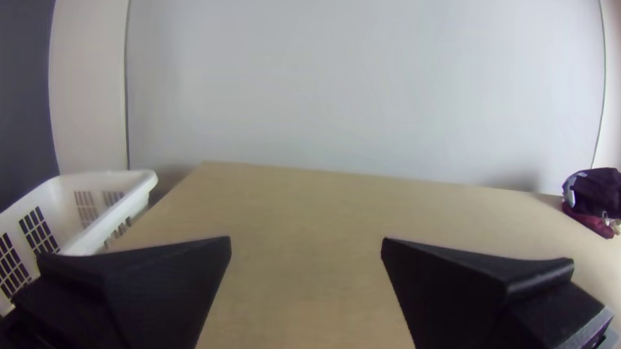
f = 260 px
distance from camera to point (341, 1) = 51.7 cm
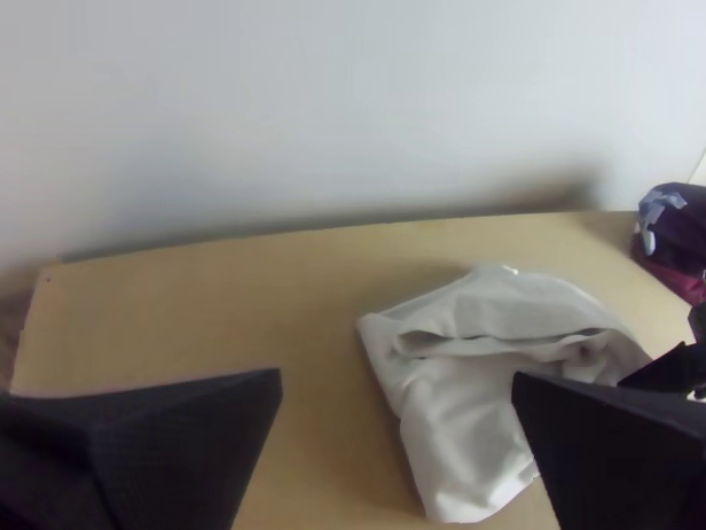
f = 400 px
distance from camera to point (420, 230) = 56.8 cm
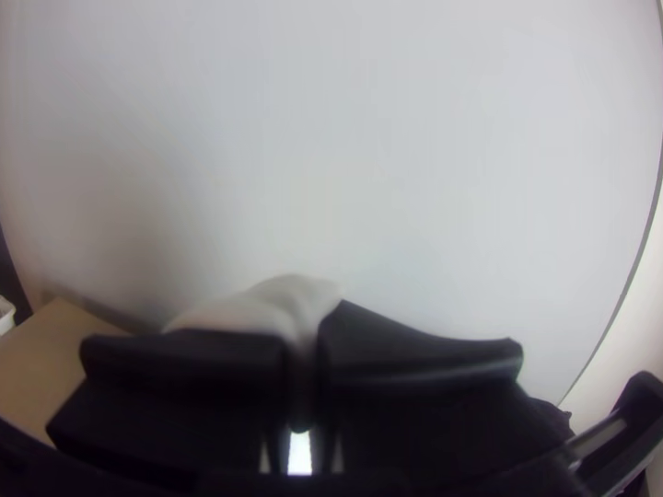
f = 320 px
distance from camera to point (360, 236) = 54.5 cm
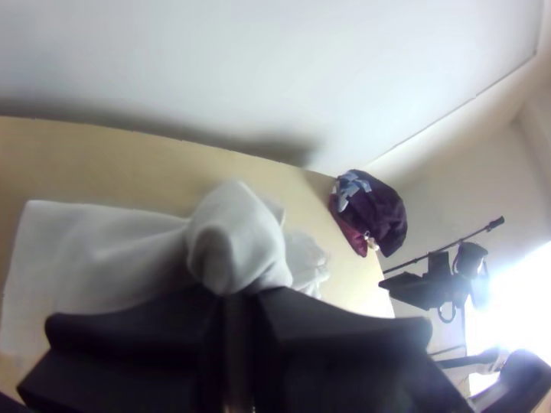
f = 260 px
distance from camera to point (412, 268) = 153.7 cm
